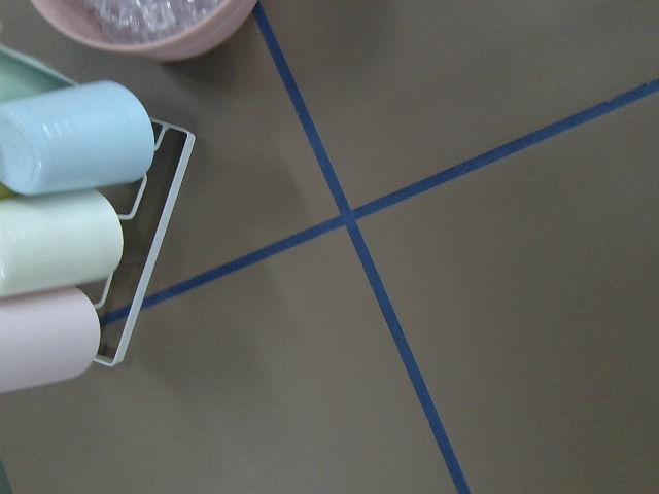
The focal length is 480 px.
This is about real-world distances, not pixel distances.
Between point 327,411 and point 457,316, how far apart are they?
5.50 inches

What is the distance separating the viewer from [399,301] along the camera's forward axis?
0.414 metres

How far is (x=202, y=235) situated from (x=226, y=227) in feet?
0.078

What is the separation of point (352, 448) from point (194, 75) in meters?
0.368

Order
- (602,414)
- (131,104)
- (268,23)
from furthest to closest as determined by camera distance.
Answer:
1. (268,23)
2. (602,414)
3. (131,104)

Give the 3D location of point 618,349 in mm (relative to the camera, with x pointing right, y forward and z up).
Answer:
(234, 388, -81)

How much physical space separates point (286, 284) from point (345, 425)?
133 mm

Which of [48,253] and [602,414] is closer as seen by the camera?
[48,253]

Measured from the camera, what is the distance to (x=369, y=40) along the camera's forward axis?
1.399 ft

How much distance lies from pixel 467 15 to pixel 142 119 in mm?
286

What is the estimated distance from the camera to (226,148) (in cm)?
44.3

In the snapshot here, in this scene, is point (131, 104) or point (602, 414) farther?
point (602, 414)

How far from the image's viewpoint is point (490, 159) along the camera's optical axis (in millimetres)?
406

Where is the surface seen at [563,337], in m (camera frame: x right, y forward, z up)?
(0.192, 0.394, -0.072)

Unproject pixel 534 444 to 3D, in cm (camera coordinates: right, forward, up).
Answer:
(16.9, 39.4, -16.0)

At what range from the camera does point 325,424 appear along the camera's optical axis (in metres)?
0.420

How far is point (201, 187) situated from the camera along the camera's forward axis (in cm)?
44.5

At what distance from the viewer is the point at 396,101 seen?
421 mm

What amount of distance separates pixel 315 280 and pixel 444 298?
113mm

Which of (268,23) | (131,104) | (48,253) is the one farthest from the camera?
(268,23)

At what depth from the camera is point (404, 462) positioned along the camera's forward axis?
1.341 feet

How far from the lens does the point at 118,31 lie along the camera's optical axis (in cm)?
41.5

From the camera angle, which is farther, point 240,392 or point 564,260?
point 240,392
